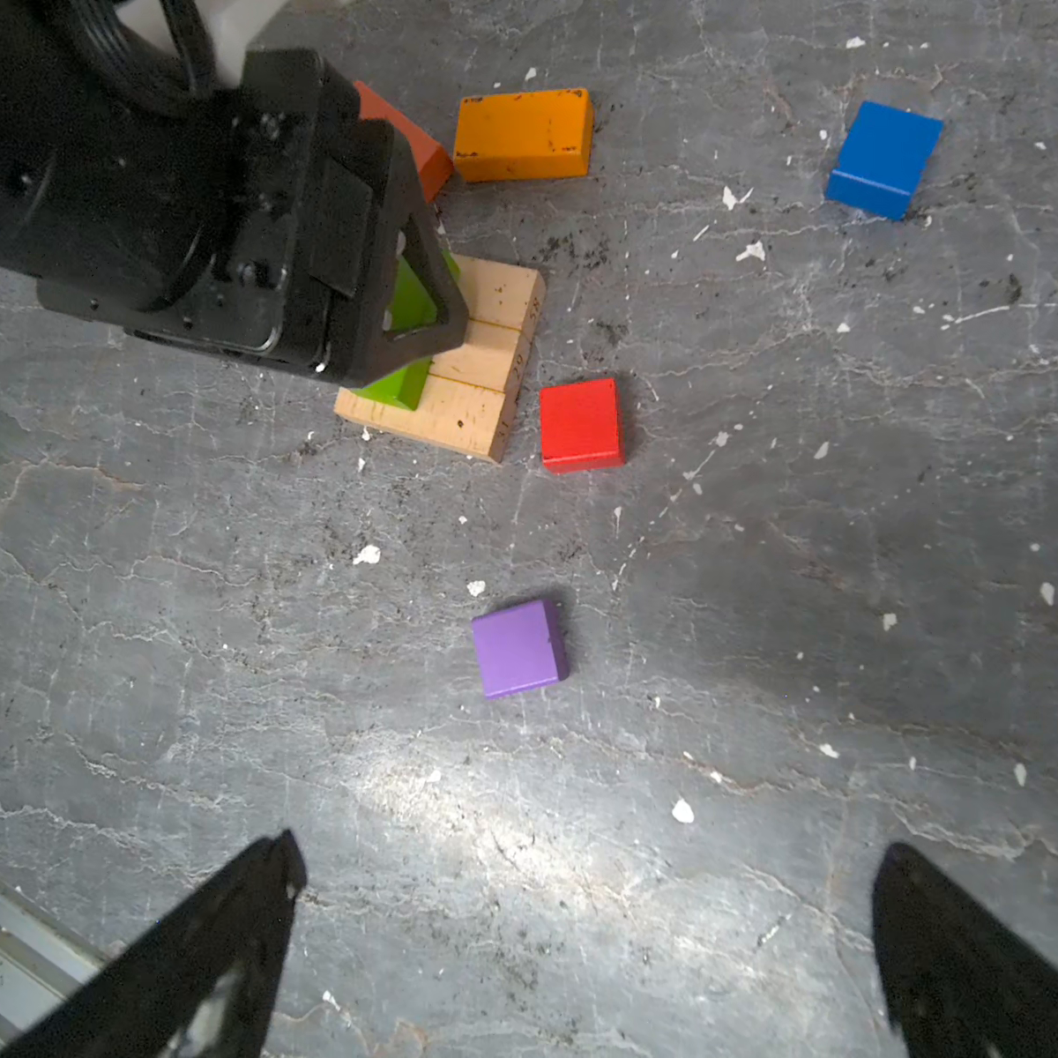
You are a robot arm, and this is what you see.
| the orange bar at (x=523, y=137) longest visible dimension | 6.0 cm |
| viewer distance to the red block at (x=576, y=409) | 22.9 cm |
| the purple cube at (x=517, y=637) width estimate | 3.3 cm |
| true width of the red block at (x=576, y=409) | 3.1 cm |
